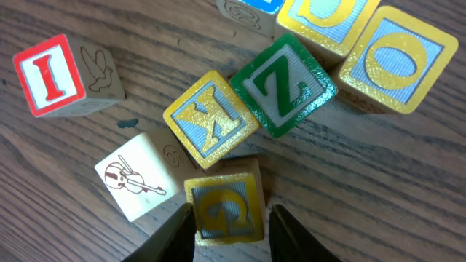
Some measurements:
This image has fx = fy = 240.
Operator: State whether the green-printed cube located at column 284, row 86 lies to the right or left of the pale wooden block located at column 144, row 171 as seen in the image.
Robot: right
Operator: Moving the green-printed cube located at column 284, row 86 toward the pale wooden block located at column 144, row 171: up or down, as seen in the picture?
Robot: down
Operator: Does a forward move of 0.03 m leave the gripper's fingertips short of the pale wooden block located at column 144, row 171? (Y/N)
Robot: N
